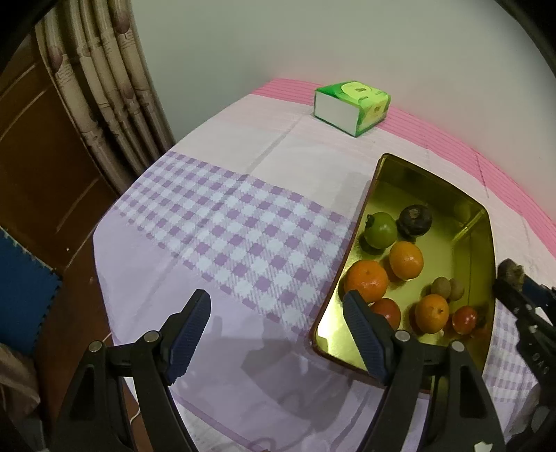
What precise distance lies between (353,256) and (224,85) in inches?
28.19

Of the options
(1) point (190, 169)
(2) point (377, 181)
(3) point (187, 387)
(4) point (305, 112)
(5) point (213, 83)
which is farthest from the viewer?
(5) point (213, 83)

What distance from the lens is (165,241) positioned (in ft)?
0.754

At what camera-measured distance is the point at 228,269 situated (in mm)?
209

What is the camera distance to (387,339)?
0.231ft

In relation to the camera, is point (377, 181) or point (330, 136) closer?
point (377, 181)

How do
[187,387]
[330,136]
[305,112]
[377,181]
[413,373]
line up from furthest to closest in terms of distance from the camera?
[305,112]
[330,136]
[377,181]
[187,387]
[413,373]

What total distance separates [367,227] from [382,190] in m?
0.090

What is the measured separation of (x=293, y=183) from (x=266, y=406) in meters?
0.250

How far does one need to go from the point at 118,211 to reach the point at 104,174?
80.9 centimetres

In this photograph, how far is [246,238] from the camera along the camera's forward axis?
0.227m

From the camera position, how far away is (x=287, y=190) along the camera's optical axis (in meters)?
0.260

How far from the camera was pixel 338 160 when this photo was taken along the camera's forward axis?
29.0 centimetres

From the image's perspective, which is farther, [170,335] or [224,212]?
[224,212]

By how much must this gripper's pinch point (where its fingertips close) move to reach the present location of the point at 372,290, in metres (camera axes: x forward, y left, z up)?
(0.032, -0.081, -0.011)

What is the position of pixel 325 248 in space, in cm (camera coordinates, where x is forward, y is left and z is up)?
(21.9, -5.1, -1.3)

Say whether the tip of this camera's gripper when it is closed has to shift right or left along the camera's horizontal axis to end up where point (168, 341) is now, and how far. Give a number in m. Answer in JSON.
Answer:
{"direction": "left", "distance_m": 0.042}

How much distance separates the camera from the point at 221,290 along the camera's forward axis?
0.652ft

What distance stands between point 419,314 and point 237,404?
184 mm

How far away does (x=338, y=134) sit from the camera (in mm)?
327

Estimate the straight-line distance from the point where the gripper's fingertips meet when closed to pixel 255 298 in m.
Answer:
0.071

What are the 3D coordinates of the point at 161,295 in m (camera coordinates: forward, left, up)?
(0.197, 0.121, -0.063)

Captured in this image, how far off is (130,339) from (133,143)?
98.8cm

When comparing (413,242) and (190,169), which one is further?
(190,169)

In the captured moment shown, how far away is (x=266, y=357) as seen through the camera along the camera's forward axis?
6.57 inches

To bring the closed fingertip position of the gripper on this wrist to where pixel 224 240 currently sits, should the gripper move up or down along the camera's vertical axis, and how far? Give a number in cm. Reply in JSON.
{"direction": "up", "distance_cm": 3.1}

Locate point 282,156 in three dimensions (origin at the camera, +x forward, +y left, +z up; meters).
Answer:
(0.295, -0.009, 0.114)
